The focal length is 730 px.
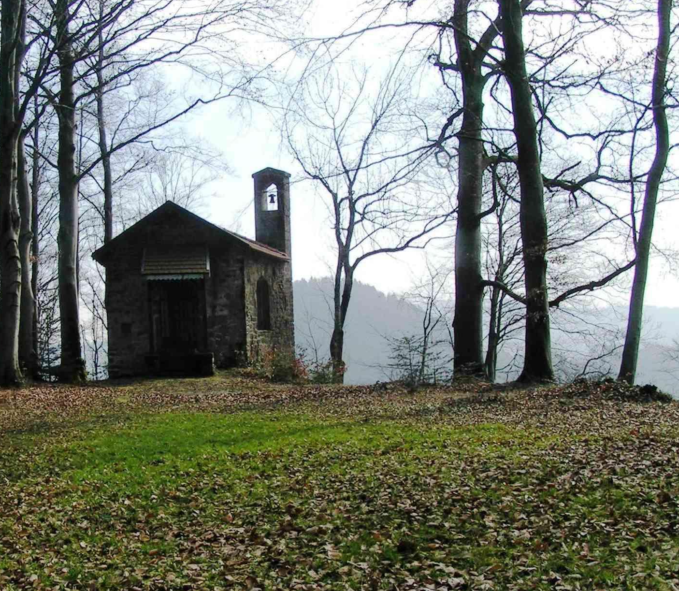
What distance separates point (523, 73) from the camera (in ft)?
41.1

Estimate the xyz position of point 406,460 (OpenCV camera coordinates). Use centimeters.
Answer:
(66, 164, 735)

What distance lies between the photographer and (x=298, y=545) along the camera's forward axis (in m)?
5.31

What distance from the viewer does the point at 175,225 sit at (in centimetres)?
2159

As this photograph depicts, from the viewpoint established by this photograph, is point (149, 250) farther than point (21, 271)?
Yes

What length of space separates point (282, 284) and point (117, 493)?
18.2 metres

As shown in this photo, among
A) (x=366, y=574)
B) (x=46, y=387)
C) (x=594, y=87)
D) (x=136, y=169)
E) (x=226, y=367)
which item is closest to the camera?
(x=366, y=574)

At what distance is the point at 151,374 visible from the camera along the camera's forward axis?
20.3 metres

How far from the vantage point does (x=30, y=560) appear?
530 centimetres

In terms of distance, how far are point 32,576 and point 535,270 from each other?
9.69 metres

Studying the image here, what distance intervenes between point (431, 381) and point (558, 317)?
9.25 m

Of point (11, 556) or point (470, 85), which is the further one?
point (470, 85)

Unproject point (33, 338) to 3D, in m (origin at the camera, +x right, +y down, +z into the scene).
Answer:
(-7.80, 1.11, 18.49)

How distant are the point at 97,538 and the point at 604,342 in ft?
60.2

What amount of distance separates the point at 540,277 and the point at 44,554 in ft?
31.0

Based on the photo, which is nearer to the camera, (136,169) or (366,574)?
(366,574)

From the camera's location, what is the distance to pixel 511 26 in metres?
12.4

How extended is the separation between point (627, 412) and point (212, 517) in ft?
19.6

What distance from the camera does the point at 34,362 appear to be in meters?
17.5

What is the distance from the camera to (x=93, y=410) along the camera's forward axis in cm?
1210

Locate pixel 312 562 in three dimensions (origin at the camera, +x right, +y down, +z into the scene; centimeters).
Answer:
(-18, 179, 497)

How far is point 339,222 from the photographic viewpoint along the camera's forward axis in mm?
26921

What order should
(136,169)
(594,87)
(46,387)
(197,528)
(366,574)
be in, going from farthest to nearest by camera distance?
(136,169), (46,387), (594,87), (197,528), (366,574)
